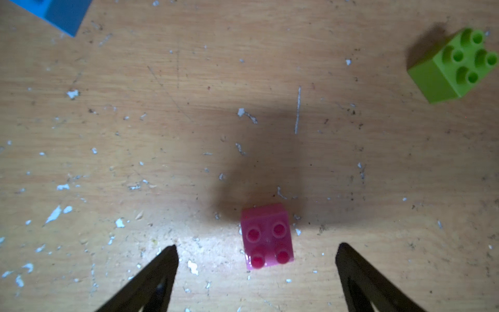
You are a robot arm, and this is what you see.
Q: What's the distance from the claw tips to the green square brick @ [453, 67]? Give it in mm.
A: 168 mm
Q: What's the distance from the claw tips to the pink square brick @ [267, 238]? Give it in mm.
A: 19 mm
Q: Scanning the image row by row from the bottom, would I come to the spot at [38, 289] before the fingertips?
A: yes
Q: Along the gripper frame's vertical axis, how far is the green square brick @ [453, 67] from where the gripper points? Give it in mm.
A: 85 mm up
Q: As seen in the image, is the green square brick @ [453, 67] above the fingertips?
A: yes
